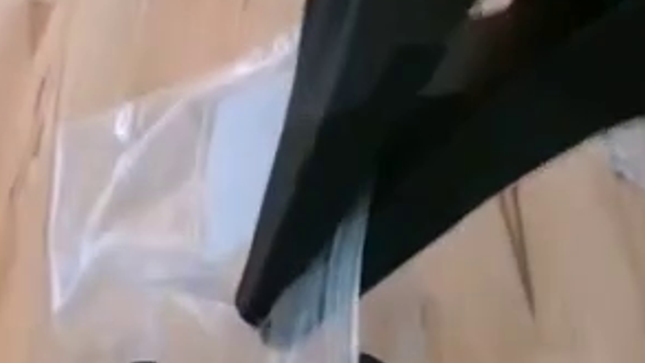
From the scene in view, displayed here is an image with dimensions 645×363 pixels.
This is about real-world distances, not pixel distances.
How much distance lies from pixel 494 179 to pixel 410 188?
0.50 inches

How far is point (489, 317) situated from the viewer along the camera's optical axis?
0.811 ft

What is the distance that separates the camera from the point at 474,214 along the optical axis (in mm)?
272

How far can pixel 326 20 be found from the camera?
127 millimetres

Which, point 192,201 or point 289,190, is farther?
point 192,201

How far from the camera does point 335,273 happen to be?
4.43 inches

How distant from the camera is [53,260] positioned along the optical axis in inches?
10.55

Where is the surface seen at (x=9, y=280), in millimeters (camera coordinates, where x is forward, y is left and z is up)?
(264, 123, -38)

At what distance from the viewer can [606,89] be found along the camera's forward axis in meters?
0.111

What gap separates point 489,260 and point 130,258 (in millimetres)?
130

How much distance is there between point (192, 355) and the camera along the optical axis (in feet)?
0.790

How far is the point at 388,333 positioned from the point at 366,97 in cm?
15.0

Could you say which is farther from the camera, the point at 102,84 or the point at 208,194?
the point at 102,84

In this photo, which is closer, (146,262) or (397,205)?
(397,205)

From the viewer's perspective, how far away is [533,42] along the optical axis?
0.374 feet

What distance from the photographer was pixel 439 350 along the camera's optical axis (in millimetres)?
240

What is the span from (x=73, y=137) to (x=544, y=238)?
194mm

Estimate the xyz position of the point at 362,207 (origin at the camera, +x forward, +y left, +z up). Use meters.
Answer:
(0.114, -0.006, -0.004)

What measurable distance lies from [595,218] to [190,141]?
0.507 ft

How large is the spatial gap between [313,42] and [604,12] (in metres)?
0.044

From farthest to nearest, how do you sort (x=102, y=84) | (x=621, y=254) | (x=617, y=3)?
(x=102, y=84) → (x=621, y=254) → (x=617, y=3)

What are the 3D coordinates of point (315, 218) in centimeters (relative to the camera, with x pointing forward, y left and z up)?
(11.3, 0.1, -0.6)

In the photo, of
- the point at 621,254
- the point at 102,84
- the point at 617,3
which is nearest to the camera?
the point at 617,3
